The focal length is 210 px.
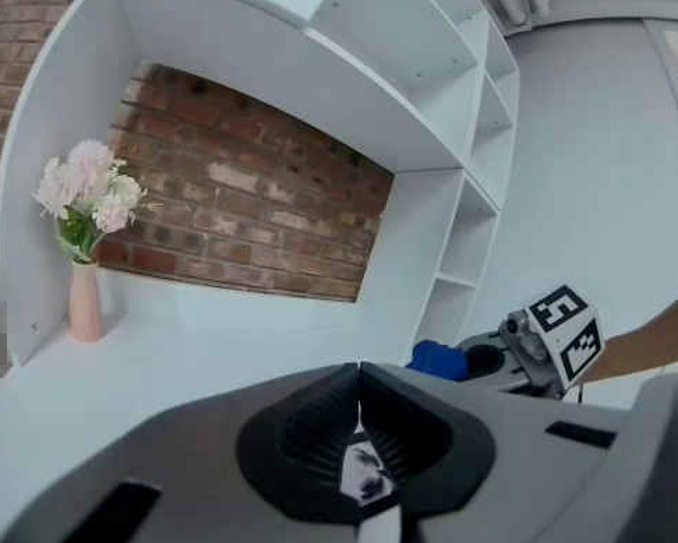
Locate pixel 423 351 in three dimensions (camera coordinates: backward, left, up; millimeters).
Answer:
(-227, -96, -94)

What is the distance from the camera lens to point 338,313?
0.628 meters

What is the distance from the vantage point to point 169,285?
0.390 m

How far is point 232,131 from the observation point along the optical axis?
42.4cm

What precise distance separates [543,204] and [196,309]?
4.208 feet

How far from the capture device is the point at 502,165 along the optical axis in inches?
21.10

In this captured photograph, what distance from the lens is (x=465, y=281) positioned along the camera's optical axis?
21.39 inches

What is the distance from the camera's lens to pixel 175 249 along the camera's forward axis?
1.456 feet

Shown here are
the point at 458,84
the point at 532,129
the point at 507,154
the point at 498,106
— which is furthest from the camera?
the point at 532,129

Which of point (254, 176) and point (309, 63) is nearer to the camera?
point (309, 63)

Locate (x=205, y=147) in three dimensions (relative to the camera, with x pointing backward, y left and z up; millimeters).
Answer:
(-408, 317, 283)

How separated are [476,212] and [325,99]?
0.584m

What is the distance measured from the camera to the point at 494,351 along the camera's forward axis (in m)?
0.205

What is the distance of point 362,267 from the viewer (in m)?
0.743

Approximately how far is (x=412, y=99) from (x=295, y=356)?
2.817ft

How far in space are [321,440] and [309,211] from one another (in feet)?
1.867

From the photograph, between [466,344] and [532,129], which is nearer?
[466,344]

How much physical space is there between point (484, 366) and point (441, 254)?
0.930 ft

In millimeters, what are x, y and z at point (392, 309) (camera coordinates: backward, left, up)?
(-534, -139, -99)

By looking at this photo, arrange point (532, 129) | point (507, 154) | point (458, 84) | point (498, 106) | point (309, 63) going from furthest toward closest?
1. point (532, 129)
2. point (507, 154)
3. point (498, 106)
4. point (458, 84)
5. point (309, 63)

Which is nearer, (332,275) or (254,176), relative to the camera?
(254,176)

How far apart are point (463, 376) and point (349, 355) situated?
469mm

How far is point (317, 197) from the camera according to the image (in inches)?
23.05
